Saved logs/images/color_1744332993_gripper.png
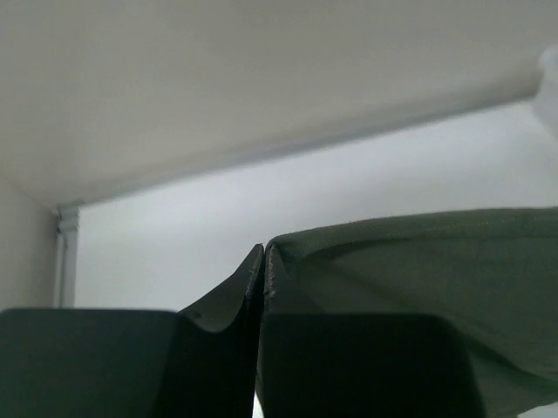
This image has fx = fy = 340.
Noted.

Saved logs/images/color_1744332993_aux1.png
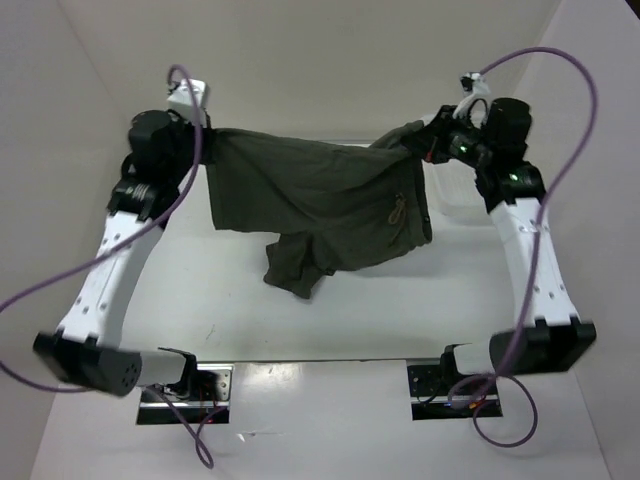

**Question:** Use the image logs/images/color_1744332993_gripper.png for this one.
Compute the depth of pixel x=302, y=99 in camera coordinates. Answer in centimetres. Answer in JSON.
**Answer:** {"answer_cm": 55.6}

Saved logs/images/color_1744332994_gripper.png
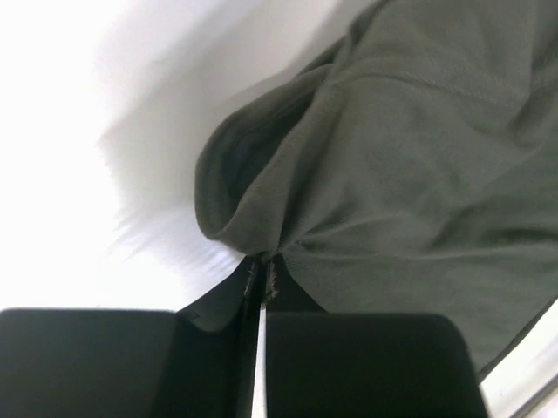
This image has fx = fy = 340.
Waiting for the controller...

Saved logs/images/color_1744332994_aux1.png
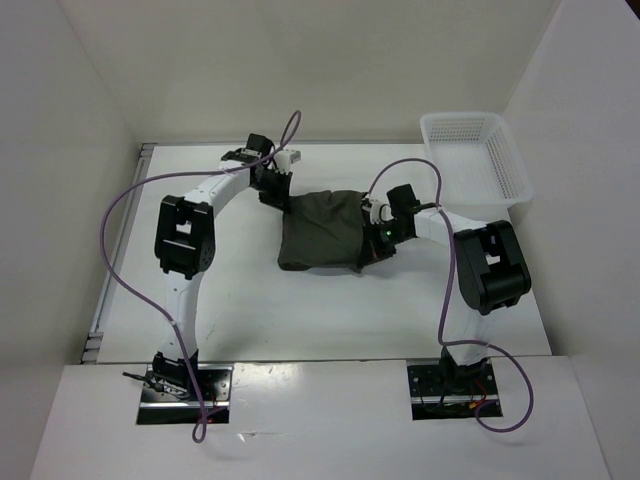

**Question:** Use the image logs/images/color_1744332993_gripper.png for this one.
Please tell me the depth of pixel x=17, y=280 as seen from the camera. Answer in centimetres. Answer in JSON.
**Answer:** {"answer_cm": 52.7}

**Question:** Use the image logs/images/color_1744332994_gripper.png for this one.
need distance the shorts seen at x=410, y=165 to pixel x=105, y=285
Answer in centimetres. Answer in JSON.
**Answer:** {"answer_cm": 16.2}

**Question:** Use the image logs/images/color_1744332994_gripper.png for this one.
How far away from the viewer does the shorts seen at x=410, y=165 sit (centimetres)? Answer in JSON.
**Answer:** {"answer_cm": 16.8}

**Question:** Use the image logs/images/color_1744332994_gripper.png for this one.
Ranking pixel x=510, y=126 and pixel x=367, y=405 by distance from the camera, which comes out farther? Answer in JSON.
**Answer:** {"answer": "pixel x=510, y=126"}

